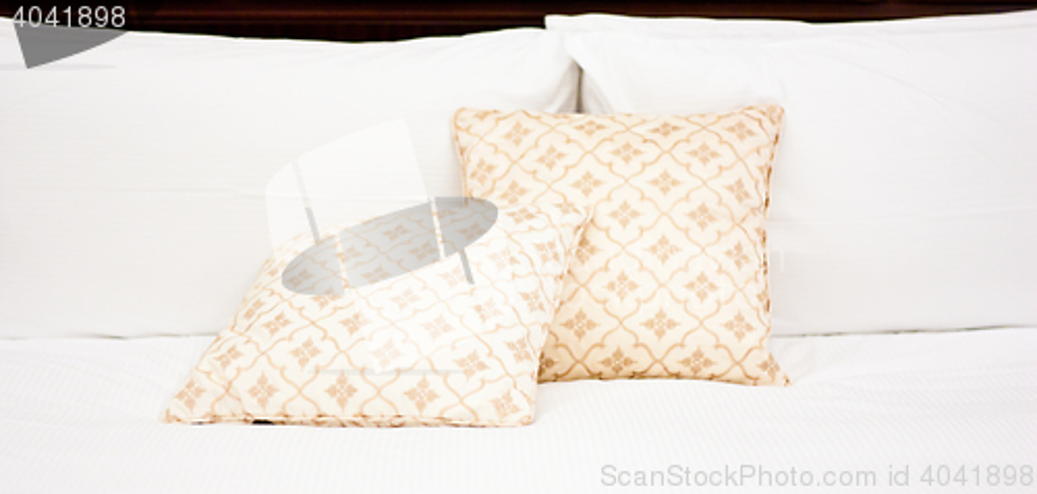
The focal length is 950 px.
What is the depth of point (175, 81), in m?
1.362
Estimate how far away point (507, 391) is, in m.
1.121
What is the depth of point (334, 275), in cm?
121.7
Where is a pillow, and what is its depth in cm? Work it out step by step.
Pixel: (395, 335)
Endpoints: (175, 397), (561, 285)
Size in pixels = √((561 - 175)² + (397 - 285)²) = 402 px
True size ≈ 48.0 cm
Depth = focal length · true size / size in pixels = 950 · 48.0 / 402 = 113.4 cm
